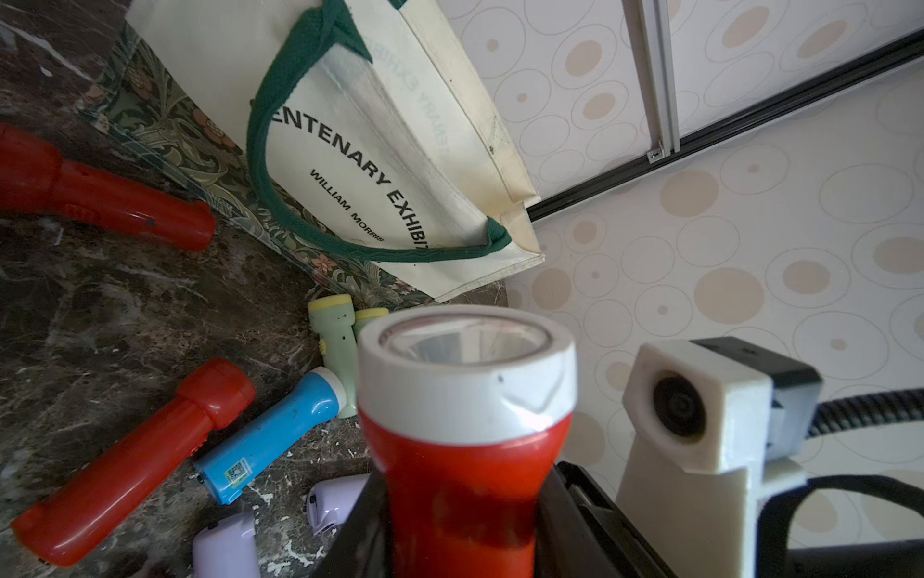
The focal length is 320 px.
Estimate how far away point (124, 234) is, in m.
0.25
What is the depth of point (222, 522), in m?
0.24
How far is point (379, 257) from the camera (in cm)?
27.9
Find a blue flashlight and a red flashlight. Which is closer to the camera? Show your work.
Blue flashlight: pixel (242, 456), depth ≈ 24.7 cm
Red flashlight: pixel (117, 470), depth ≈ 19.3 cm
Comparison: 19.3 < 24.7
Closer: red flashlight
